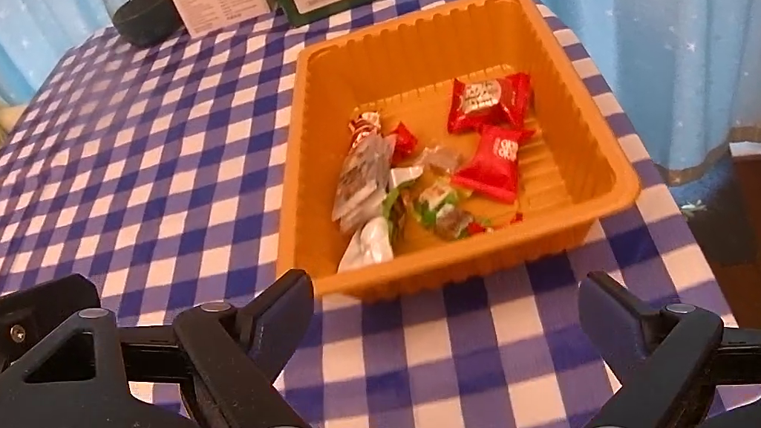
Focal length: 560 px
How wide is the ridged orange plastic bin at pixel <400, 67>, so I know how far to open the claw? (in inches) Around 8.3 inches across.
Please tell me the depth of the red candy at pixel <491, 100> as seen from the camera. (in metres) I'd say 0.430 metres.
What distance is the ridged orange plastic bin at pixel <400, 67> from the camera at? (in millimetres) Looks like 497 millimetres.
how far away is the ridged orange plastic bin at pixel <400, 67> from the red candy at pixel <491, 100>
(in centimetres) About 10.7 centimetres, straight-line.
